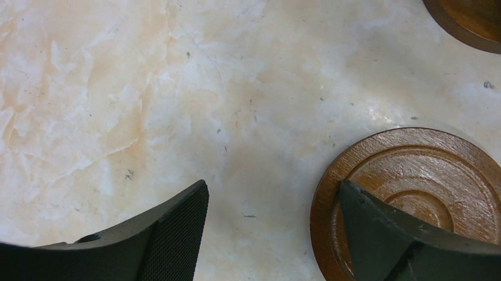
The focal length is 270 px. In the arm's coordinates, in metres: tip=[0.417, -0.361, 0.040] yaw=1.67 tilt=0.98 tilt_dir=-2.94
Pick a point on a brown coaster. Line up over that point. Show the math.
Brown coaster: at (419, 167)
Going straight down, the gripper lands at: (277, 186)
Error right in the image ≈ 0.079 m
Error up in the image ≈ 0.011 m
Image right, in the arm's axes = (cos(yaw), sin(yaw)) = (cos(1.67), sin(1.67)) = (-0.099, 0.995)
Image up, in the arm's axes = (-sin(yaw), cos(yaw)) = (-0.995, -0.099)
Move = error right × image right + error up × image up = 0.079 × (-0.099, 0.995) + 0.011 × (-0.995, -0.099) = (-0.019, 0.078) m
Target = tip + move = (0.417, -0.361) + (-0.019, 0.078) = (0.398, -0.283) m
Distance to move = √((-0.019)² + 0.078²) = 0.080 m
Lined up before moving (within 0.02 m)? 0.080 ≥ 0.02, so no
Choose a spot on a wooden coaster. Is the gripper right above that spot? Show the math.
Wooden coaster: at (481, 21)
Going straight down, the gripper lands at: (277, 186)
Error right in the image ≈ 0.111 m
Error up in the image ≈ 0.089 m
Image right, in the arm's axes = (cos(yaw), sin(yaw)) = (cos(1.67), sin(1.67)) = (-0.099, 0.995)
Image up, in the arm's axes = (-sin(yaw), cos(yaw)) = (-0.995, -0.099)
Move = error right × image right + error up × image up = 0.111 × (-0.099, 0.995) + 0.089 × (-0.995, -0.099) = (-0.100, 0.102) m
Target = tip + move = (0.417, -0.361) + (-0.100, 0.102) = (0.317, -0.259) m
Distance to move = √((-0.100)² + 0.102²) = 0.143 m
Lined up (within 0.02 m)? 0.143 ≥ 0.02, so no
